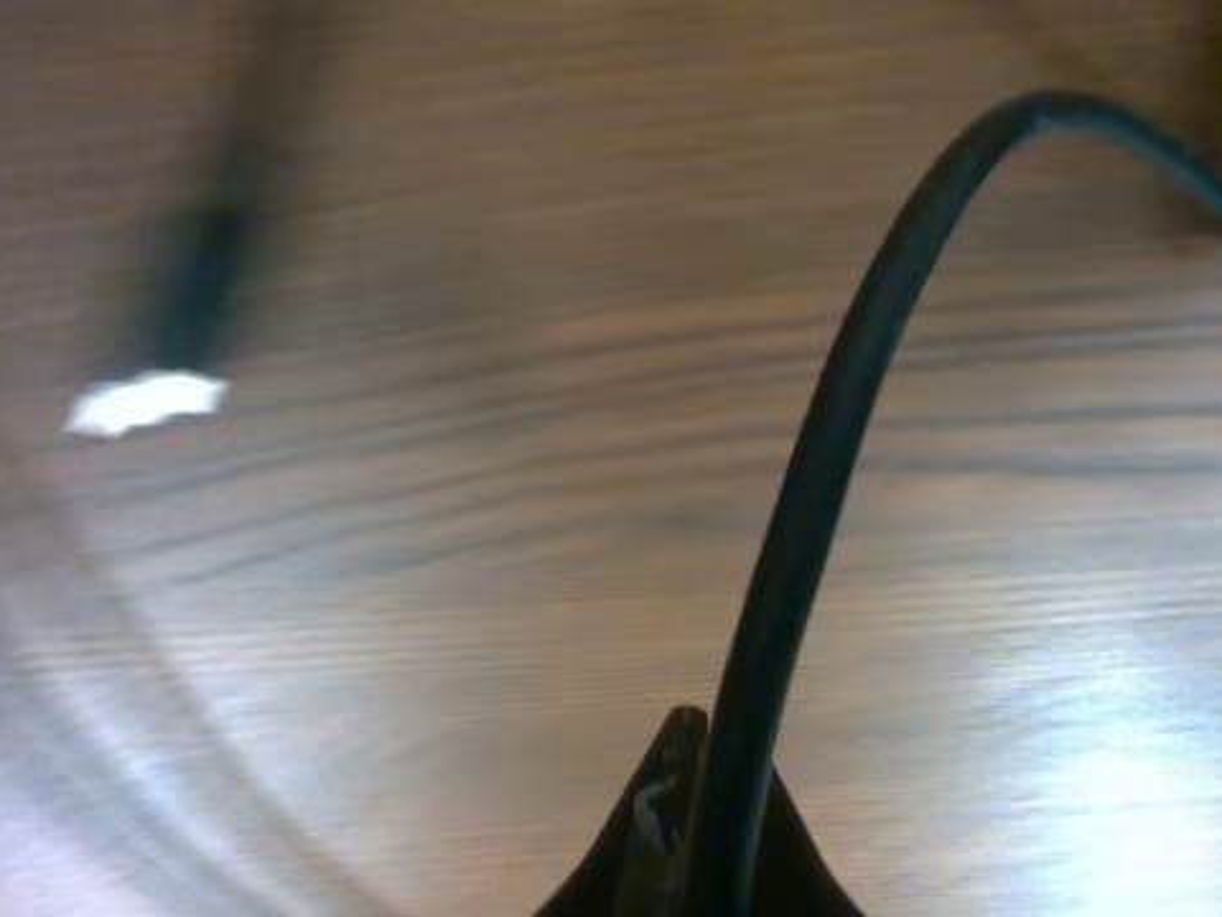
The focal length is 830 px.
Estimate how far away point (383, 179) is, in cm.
11.3
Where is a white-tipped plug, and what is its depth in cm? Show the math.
Position in the image: (156, 396)
Edge pixels: (67, 420), (223, 381)
Size in the image = √((223 - 67)² + (420 - 381)²) = 161 px
Actual size ≈ 2.5 cm
Distance from the camera = focal length × actual size / size in the image = 830 × 2.5 / 161 = 12.9 cm
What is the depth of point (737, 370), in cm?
12.4
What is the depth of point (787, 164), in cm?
11.4
